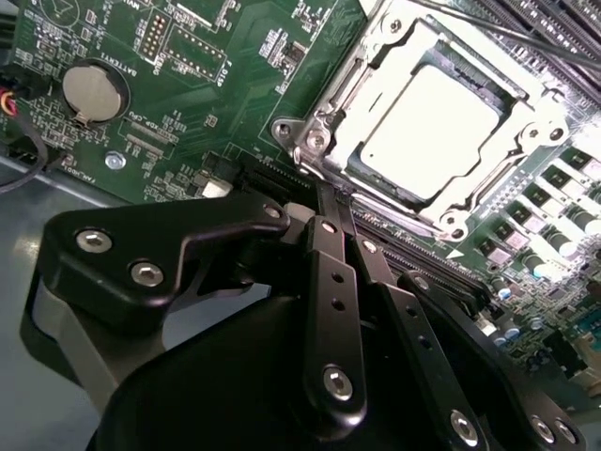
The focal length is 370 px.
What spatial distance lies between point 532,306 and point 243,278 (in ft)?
0.569

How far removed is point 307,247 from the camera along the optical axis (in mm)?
107

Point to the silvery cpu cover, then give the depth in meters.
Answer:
(526, 141), 0.144 meters

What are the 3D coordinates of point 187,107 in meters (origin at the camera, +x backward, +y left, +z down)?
(-0.140, 0.042, -0.044)

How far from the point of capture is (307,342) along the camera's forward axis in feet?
0.226

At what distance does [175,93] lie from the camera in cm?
13.8

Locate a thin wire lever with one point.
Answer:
(488, 28)

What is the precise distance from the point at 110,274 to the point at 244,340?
0.091ft

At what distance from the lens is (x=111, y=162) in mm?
150

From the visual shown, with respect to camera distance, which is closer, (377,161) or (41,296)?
(41,296)

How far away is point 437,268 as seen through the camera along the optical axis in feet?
0.595

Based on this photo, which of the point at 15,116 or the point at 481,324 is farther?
the point at 481,324

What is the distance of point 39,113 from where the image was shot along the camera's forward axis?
141mm

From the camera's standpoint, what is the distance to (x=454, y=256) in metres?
0.181

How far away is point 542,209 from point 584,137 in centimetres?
3.3

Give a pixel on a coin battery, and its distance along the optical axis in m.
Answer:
[92,92], 0.131 m

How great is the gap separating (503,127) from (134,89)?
139mm

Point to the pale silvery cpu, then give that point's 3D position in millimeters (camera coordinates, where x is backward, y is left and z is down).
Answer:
(427, 132), at (-140, -48, -35)

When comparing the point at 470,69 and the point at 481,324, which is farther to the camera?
the point at 481,324

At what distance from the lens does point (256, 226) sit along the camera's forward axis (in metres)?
0.102

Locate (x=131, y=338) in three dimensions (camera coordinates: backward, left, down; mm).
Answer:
(-69, 31, 21)
